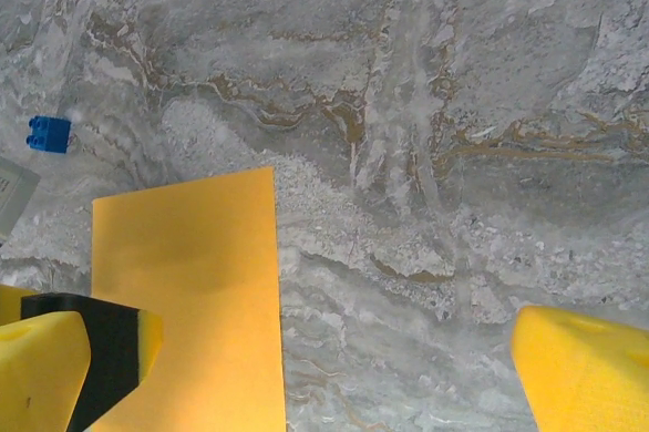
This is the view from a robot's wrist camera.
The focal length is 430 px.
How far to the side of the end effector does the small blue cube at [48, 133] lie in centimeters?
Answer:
22.4 centimetres to the left
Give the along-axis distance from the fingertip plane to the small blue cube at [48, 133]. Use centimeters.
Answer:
29.6 centimetres
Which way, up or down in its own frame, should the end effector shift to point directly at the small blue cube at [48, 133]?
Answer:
down
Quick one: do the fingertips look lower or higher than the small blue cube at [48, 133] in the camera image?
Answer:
lower
